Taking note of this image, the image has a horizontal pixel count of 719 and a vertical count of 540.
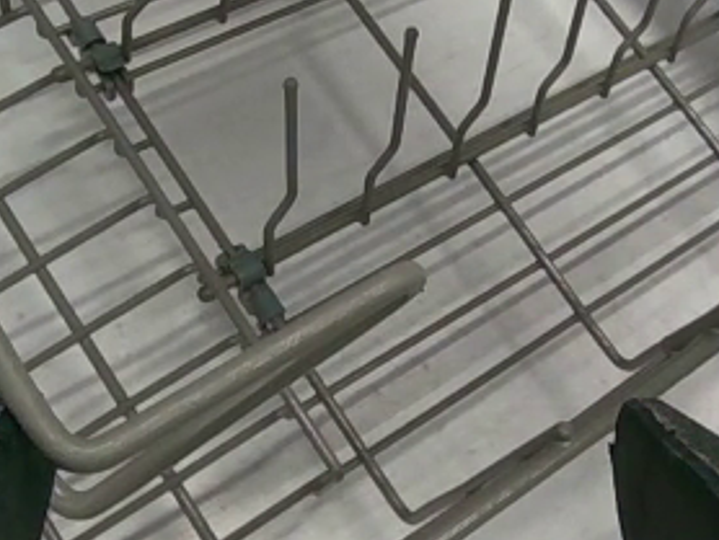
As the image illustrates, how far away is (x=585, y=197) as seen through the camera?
0.458m

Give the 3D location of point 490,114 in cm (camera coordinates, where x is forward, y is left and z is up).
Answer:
(46.2, -5.9, 7.0)

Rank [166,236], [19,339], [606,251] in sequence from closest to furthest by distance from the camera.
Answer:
[19,339], [166,236], [606,251]

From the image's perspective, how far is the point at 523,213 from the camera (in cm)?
44.8

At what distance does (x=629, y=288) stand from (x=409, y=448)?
4.92 inches

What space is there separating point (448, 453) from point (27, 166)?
0.655ft

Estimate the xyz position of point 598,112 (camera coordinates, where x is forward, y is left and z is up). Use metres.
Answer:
(0.478, -0.112, 0.074)

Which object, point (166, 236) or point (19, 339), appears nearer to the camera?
point (19, 339)

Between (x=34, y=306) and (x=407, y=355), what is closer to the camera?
(x=34, y=306)

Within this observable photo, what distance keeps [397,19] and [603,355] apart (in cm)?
17.9

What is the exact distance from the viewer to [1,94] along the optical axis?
0.408 meters

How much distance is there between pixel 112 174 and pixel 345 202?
9.5 cm

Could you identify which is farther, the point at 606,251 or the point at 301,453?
the point at 606,251

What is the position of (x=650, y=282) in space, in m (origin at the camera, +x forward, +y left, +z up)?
(0.451, -0.129, -0.006)

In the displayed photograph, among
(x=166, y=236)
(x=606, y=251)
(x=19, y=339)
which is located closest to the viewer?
(x=19, y=339)

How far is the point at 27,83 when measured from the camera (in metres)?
0.412

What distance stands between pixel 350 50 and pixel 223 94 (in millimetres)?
63

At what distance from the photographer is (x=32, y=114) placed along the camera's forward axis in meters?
0.407

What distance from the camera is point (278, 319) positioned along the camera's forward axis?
1.248 feet

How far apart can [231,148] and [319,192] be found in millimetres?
41

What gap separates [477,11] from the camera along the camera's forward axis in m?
0.485

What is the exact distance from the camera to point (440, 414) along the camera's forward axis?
0.403 m

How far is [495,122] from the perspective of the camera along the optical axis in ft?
1.510
